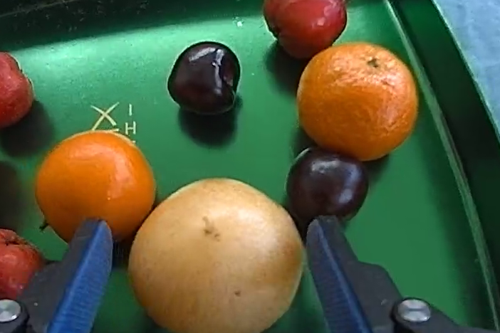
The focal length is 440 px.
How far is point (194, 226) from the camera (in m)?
0.11
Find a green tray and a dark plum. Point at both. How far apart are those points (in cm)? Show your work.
Green tray: pixel (97, 24), depth ≈ 21.7 cm
Dark plum: pixel (207, 72), depth ≈ 16.4 cm
Difference in the image plane ≈ 6.4 cm
Depth difference = 21.7 - 16.4 = 5.3 cm
Distance = √(difference in the image plane² + depth difference²) = √(6.4² + 5.3²) = 8.3 cm
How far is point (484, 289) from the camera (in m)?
0.13
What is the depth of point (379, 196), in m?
0.15
